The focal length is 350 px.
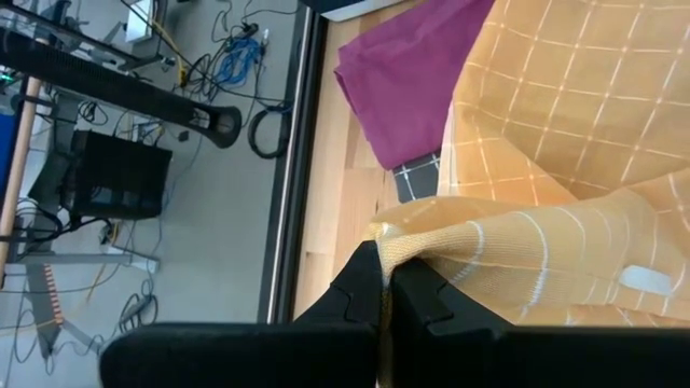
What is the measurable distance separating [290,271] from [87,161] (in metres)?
2.120

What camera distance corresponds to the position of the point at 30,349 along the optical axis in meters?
3.308

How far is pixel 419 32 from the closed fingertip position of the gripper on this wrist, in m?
0.295

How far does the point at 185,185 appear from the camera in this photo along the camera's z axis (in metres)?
2.192

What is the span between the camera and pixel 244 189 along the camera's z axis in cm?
187.3

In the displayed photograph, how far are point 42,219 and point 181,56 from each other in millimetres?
1278

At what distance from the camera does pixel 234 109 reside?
6.391 ft

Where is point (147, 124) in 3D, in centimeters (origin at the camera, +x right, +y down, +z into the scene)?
(-143.8, -52.5, 248.2)

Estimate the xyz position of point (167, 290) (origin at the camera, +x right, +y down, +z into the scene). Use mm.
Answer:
(-1126, 580, 2167)

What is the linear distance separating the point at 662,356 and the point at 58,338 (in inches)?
160.92

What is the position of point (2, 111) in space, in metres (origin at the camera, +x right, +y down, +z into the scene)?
(-1.732, -0.433, 1.736)

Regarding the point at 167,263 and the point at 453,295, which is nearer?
the point at 453,295

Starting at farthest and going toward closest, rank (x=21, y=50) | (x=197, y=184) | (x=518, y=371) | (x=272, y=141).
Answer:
(x=197, y=184)
(x=272, y=141)
(x=21, y=50)
(x=518, y=371)

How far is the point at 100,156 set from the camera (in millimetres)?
2020

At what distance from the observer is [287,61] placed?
1.769 metres

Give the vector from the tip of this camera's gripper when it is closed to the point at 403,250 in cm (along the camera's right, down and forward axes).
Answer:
(0.4, -0.6, -2.1)

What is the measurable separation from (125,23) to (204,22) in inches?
35.34

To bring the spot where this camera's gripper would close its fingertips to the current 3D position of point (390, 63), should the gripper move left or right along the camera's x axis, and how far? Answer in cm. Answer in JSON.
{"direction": "right", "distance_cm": 3.2}

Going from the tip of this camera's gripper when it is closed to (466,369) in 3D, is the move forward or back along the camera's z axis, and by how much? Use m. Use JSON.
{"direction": "back", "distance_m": 0.065}

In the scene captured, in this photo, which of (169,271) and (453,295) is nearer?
(453,295)

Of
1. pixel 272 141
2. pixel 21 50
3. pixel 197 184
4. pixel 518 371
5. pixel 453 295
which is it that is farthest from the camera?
pixel 197 184

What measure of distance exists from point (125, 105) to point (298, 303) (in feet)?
5.305

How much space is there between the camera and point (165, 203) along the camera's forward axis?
2309mm

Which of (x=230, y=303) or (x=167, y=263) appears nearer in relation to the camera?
(x=230, y=303)

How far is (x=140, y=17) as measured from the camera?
2425 millimetres

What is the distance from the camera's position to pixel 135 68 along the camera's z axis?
104.70 inches

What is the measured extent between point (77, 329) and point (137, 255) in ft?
3.587
